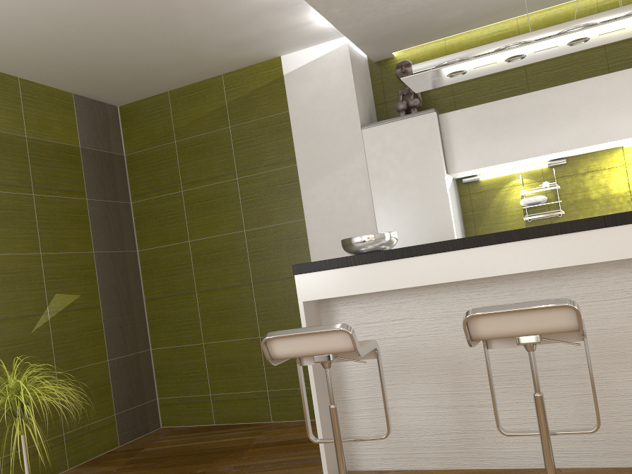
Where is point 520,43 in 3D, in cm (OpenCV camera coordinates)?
(98, -93, 305)

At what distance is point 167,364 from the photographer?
16.9 ft

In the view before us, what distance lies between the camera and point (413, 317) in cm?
322

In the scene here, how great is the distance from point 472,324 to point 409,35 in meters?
2.84

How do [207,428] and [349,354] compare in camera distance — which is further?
[207,428]

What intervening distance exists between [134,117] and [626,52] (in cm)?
377

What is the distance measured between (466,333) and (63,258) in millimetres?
3234

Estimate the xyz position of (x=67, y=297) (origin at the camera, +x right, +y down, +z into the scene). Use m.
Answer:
(-1.79, 0.43, 4.46)

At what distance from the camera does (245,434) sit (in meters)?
4.53

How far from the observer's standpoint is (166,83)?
16.3ft

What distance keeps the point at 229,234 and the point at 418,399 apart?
227 cm

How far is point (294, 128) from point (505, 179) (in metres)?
1.59

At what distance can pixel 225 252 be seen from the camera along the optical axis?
4.95 meters

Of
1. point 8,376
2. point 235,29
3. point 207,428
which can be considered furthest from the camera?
point 207,428

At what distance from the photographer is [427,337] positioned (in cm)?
319

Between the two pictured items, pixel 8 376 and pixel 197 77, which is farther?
pixel 197 77

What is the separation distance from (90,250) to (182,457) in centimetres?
172

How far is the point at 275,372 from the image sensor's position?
4.78 m

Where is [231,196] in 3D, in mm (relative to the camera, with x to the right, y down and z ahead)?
(-663, -317, 4930)

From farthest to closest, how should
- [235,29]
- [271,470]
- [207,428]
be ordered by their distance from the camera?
[207,428]
[235,29]
[271,470]

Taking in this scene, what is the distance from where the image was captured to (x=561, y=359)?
9.69 feet

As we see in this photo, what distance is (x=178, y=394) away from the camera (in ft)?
16.8

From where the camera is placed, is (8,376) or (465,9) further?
(465,9)
